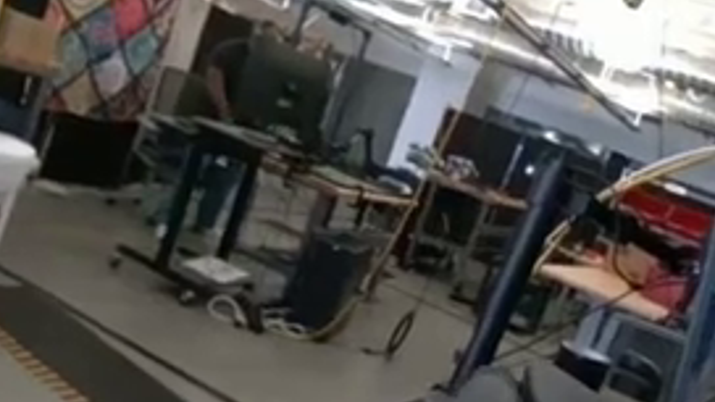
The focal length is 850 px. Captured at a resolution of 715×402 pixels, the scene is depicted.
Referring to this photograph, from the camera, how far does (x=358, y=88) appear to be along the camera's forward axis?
5990 mm

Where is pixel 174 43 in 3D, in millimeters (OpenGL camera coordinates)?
(-1250, 1086, -6145)

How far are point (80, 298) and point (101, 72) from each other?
2184 millimetres

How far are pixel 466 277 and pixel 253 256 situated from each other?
1.78 meters

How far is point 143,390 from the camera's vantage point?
10.935ft

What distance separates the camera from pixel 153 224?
18.789 ft

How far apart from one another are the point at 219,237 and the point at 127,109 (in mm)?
1487

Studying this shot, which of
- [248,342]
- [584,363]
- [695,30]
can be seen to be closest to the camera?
[584,363]

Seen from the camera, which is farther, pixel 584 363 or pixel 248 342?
pixel 248 342

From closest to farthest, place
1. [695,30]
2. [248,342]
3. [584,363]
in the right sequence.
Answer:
[584,363] → [248,342] → [695,30]

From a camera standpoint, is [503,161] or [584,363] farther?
[503,161]

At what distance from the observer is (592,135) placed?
5.75 meters

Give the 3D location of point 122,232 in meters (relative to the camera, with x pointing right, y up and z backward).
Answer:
(-1.424, -0.201, -5.376)

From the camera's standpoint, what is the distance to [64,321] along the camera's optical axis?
12.365ft

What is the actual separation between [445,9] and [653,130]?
1.62 metres

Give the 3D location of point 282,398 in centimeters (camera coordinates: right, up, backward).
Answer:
(-31.6, -85.0, -367.0)

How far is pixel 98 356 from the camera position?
3.51 meters

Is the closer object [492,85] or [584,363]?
[584,363]

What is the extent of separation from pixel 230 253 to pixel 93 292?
100.4 centimetres

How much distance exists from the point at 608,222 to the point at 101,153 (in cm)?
508.4

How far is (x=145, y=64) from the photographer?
19.754 feet

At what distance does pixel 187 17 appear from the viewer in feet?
20.10

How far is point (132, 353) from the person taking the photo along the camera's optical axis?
11.967 ft
